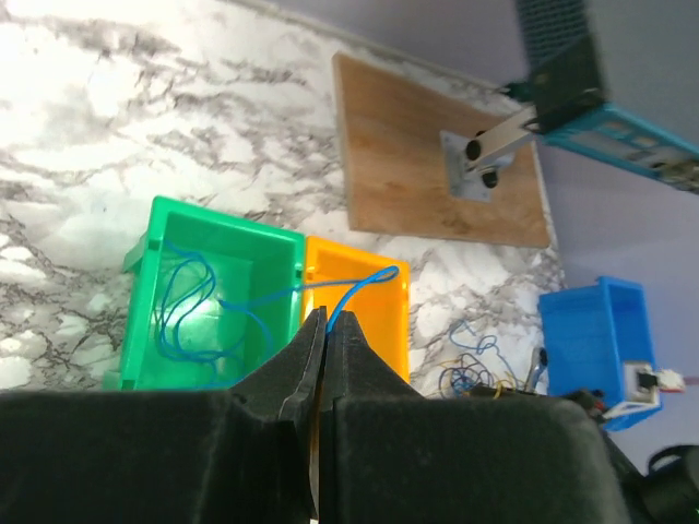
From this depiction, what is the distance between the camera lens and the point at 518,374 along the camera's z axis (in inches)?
25.20

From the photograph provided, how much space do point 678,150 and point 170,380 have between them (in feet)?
1.345

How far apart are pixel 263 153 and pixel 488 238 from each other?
1.199ft

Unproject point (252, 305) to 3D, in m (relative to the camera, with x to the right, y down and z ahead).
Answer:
(-0.090, 0.034, 0.385)

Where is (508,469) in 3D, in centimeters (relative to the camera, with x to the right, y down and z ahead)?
(1.1, 1.5, 3.1)

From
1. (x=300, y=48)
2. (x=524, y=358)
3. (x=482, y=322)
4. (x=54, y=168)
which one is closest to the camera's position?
(x=54, y=168)

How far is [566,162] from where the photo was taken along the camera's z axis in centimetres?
80.6

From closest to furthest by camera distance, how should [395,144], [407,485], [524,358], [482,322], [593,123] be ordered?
[407,485]
[593,123]
[395,144]
[482,322]
[524,358]

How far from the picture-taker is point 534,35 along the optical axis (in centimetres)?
26.2

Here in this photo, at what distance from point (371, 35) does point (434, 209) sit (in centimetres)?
24.7

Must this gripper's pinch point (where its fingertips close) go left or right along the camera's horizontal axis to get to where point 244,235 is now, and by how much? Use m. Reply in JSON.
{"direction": "left", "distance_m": 0.077}

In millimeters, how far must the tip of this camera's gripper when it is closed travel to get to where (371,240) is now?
363

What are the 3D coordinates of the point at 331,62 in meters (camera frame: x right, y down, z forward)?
(-0.026, -0.251, 0.522)

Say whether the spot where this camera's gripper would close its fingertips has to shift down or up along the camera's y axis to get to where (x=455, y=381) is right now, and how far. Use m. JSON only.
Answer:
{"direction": "down", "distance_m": 0.129}

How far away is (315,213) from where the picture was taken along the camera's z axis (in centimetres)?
46.4

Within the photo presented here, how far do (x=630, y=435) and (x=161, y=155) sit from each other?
0.843 metres

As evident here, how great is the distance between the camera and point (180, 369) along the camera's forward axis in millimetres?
346

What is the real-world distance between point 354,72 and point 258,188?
0.213 metres

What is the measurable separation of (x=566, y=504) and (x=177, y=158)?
40.7 cm

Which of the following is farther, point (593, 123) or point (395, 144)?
point (395, 144)

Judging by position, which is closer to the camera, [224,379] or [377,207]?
[224,379]

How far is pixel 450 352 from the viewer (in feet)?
1.829

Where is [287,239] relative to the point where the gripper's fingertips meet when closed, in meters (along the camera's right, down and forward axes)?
(-0.045, -0.041, 0.193)

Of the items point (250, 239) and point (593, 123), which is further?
point (250, 239)

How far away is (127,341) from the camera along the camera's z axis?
0.872 feet

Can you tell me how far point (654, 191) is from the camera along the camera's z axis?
69.8 cm

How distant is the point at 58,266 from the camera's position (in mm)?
310
